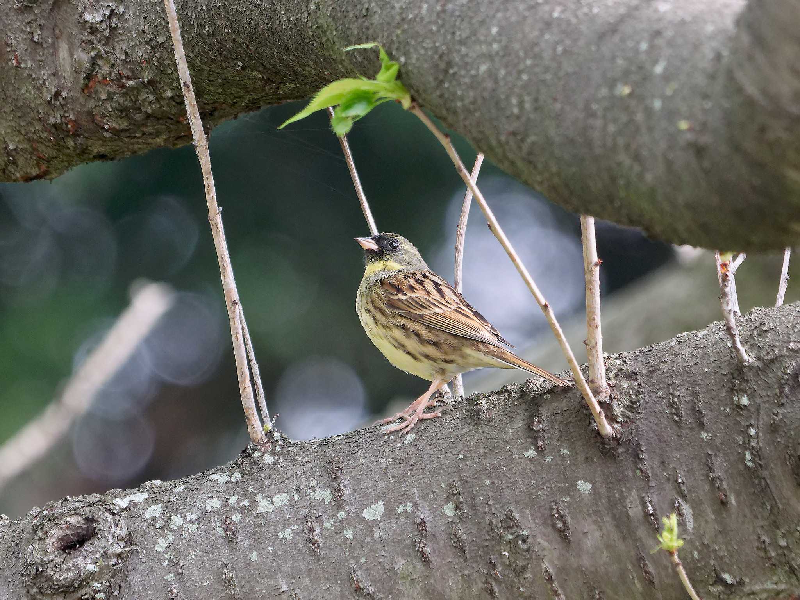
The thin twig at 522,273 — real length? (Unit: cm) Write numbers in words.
twenty-one centimetres
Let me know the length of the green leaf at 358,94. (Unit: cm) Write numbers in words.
seven centimetres
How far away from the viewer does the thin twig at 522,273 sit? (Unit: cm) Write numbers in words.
sixty-five centimetres
